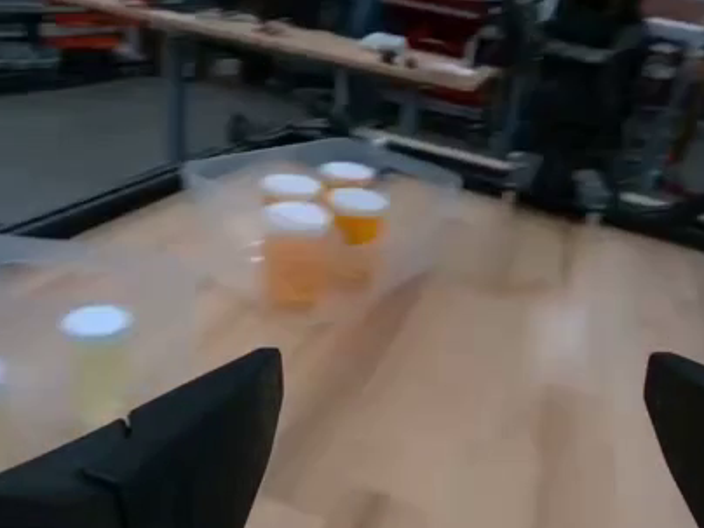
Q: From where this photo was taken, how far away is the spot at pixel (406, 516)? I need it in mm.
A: 268
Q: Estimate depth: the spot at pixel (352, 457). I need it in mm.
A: 300
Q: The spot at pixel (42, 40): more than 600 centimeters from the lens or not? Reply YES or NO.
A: NO.
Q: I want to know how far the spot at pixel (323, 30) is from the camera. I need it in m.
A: 2.795
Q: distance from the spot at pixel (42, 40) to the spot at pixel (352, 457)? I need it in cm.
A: 426.2
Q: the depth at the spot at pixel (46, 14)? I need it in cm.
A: 375.7
